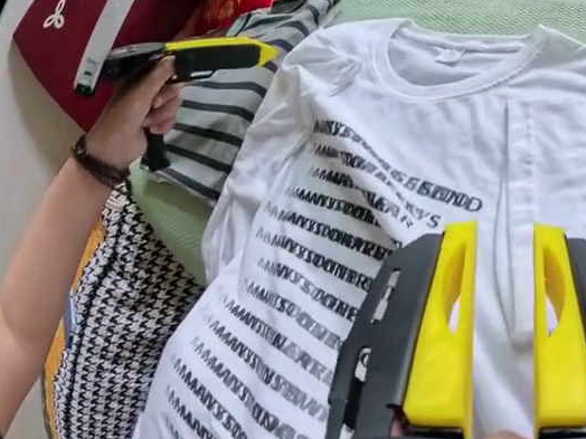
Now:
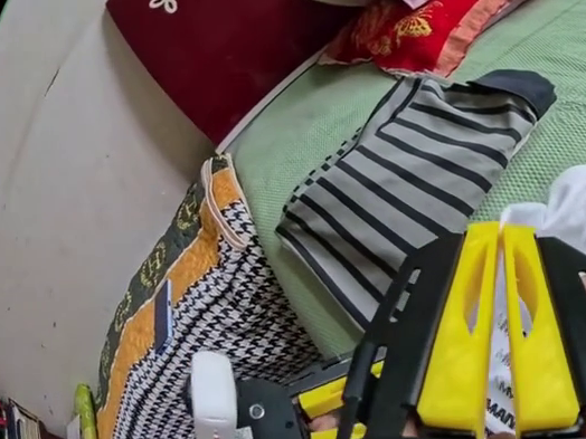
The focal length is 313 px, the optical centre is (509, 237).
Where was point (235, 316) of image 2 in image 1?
[124, 286]
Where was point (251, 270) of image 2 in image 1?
[129, 230]
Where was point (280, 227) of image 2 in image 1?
[143, 159]
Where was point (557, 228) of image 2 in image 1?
[346, 60]
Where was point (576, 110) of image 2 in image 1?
out of view
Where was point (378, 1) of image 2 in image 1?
out of view
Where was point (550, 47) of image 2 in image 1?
out of view
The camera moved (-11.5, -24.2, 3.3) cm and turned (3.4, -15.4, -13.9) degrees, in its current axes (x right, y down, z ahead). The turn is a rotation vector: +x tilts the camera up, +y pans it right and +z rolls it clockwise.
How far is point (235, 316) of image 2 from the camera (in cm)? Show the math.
Match in image 1: (124, 286)
Lens distortion: too large to triangulate
Estimated depth ≈ 54.1 cm
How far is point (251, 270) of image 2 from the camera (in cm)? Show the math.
Match in image 1: (129, 230)
Lens distortion: too large to triangulate
Estimated depth ≈ 53.8 cm
